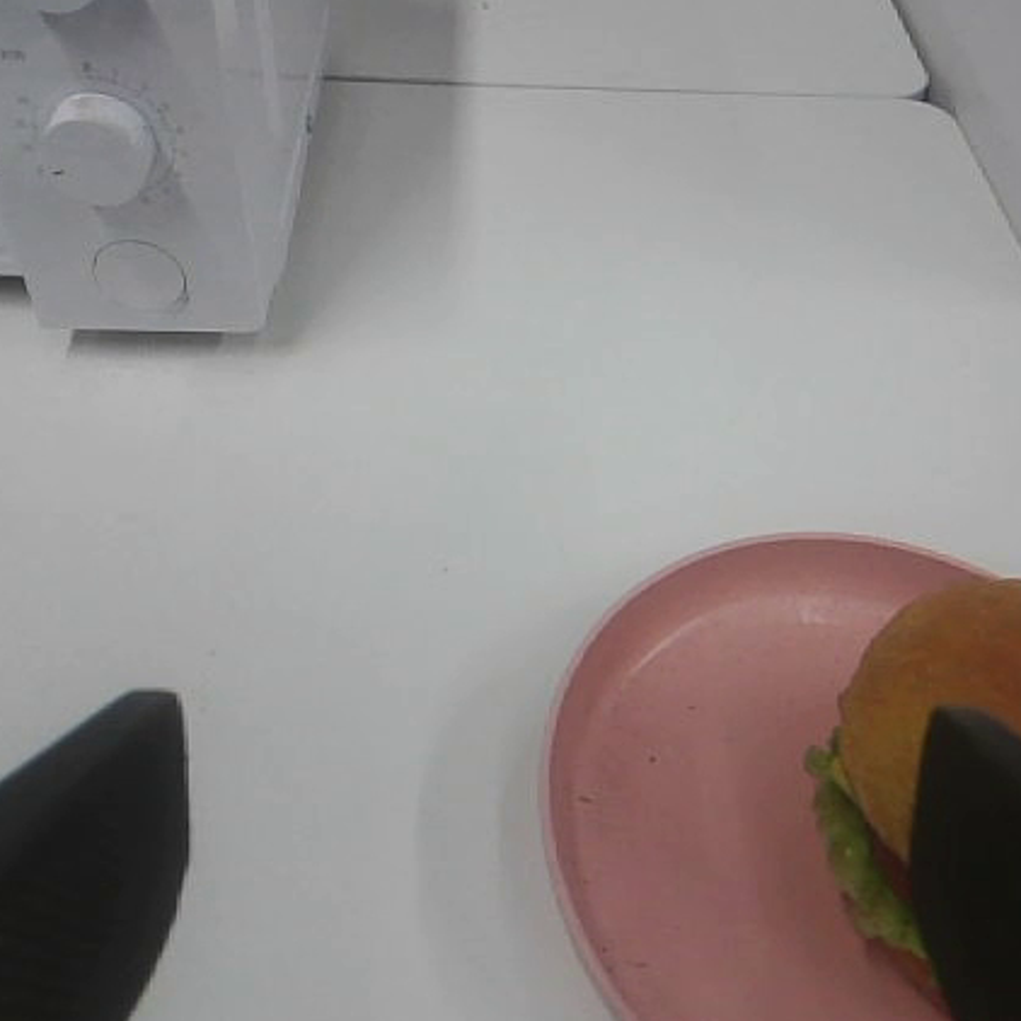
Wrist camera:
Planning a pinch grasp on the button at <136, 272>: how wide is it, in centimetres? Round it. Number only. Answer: 3
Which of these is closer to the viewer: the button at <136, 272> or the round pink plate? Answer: round pink plate
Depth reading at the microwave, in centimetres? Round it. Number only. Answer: 42
